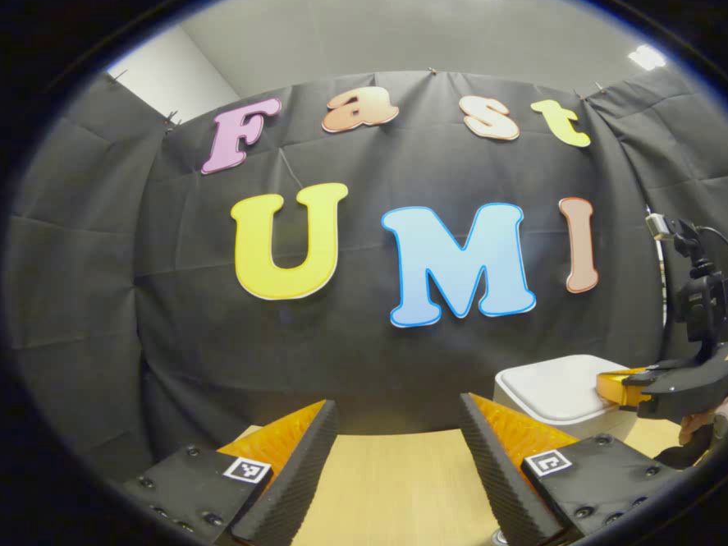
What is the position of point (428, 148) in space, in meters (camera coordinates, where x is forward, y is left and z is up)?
(0.626, -0.166, 0.389)

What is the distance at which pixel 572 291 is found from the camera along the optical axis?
20.85 inches

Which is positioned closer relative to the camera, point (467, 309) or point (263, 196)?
point (467, 309)

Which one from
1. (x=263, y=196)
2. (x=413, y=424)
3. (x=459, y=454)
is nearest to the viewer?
(x=459, y=454)

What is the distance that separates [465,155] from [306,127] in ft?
1.643

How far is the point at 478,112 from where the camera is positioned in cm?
60.3

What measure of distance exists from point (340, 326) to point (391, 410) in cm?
28.9

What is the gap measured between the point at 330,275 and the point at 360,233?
0.456 ft

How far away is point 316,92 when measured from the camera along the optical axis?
2.388 feet

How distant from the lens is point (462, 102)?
0.615 m

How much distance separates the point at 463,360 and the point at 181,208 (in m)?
1.063

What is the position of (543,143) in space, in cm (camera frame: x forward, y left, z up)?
(55.9, -51.9, 45.7)

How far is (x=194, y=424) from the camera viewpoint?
67.9cm

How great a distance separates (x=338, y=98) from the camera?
27.63 inches

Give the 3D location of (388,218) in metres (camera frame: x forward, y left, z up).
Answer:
(0.634, -0.059, 0.153)

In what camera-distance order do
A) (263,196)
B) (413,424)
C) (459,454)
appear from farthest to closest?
(263,196), (413,424), (459,454)

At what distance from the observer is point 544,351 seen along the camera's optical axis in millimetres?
532

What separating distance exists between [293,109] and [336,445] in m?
1.223

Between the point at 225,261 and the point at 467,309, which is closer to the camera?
the point at 467,309

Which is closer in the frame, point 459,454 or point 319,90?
point 459,454

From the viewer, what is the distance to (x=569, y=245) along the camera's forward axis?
21.20 inches

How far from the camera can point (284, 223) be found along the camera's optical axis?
694 mm

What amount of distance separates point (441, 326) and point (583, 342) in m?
0.428
